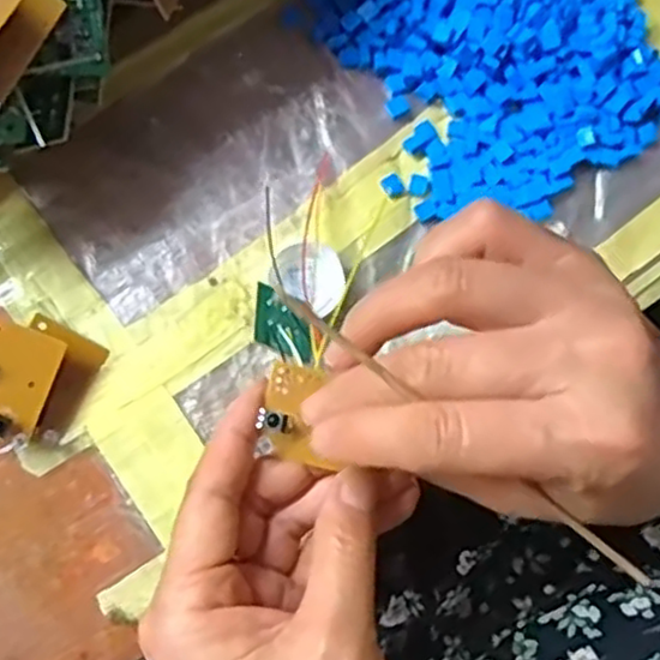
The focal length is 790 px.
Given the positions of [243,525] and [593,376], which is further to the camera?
[243,525]

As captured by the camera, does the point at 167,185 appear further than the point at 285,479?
Yes

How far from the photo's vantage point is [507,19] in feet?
1.083

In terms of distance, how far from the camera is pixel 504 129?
336mm

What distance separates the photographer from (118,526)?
0.298 metres

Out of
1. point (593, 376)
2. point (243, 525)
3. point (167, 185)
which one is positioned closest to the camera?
point (593, 376)

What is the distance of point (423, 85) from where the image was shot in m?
0.336

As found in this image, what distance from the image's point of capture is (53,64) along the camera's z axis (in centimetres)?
27.6

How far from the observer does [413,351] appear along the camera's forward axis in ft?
0.708

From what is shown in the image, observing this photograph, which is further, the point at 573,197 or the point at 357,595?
the point at 573,197

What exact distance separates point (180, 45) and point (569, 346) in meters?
0.218

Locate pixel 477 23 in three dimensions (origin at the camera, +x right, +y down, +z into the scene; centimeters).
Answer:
(5.8, -12.3, 33.0)

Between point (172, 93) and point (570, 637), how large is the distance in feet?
0.874

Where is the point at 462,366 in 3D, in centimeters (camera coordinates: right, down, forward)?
(3.4, 1.0, 21.0)

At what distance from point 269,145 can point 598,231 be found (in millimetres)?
139

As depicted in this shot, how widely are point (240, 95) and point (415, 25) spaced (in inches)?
3.01

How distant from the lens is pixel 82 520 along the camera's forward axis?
11.64 inches

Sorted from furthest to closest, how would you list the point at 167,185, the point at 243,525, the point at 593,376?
the point at 167,185
the point at 243,525
the point at 593,376

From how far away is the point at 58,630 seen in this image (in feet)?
0.948

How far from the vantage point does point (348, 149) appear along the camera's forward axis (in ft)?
1.091

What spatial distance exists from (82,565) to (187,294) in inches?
4.44

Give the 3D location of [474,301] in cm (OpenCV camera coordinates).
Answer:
(3.7, -0.7, 21.1)

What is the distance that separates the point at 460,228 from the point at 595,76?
5.96 inches
